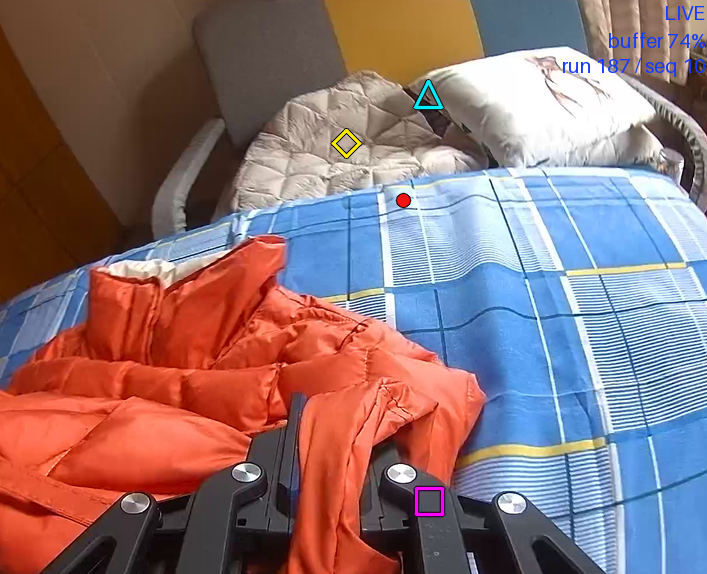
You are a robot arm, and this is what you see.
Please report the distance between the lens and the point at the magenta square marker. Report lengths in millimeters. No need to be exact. around 66 mm
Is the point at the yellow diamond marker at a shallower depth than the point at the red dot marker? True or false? false
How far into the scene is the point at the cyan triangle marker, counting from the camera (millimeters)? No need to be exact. around 669 mm
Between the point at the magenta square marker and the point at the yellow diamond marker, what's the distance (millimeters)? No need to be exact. around 786 mm
